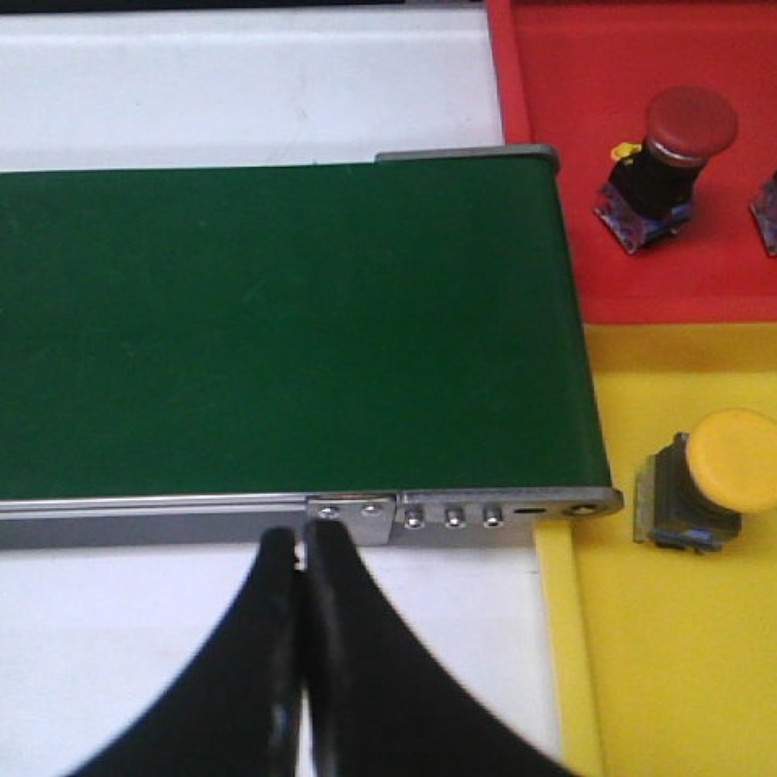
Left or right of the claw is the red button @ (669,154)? Right.
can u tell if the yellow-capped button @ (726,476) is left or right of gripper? Right.
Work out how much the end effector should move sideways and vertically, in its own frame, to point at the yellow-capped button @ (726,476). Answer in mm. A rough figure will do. 142 millimetres right, then 60 millimetres down.
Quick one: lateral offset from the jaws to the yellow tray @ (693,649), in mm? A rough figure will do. 154 millimetres right.
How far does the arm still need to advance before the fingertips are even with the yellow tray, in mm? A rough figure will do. 166 millimetres.
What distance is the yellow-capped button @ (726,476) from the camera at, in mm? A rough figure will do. 275 millimetres.
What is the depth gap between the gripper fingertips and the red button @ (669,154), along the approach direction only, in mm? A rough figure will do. 258 millimetres.
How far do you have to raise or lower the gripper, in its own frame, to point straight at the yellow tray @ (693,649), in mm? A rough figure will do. 147 millimetres down.
